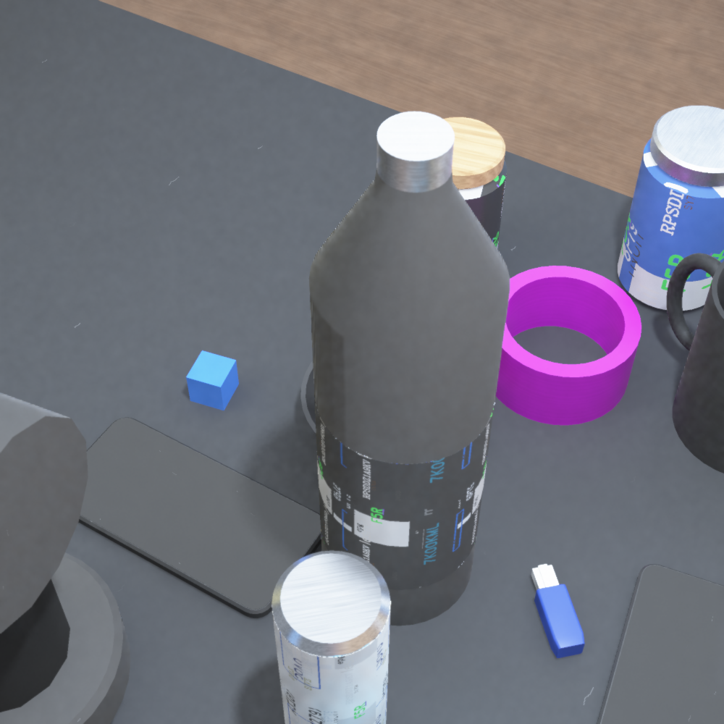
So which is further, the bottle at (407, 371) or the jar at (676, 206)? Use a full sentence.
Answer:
Of the bottle at (407, 371) and the jar at (676, 206), the one sitting further away is the jar.
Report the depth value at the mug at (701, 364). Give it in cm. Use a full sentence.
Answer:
The distance from the camera to the mug at (701, 364) is 70.2cm.
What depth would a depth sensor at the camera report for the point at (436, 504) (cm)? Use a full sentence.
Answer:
The z-distance from the camera to the point at (436, 504) is 58.1cm.
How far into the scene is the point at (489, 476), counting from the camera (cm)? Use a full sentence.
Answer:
The camera depth at the point at (489, 476) is 73.4cm.
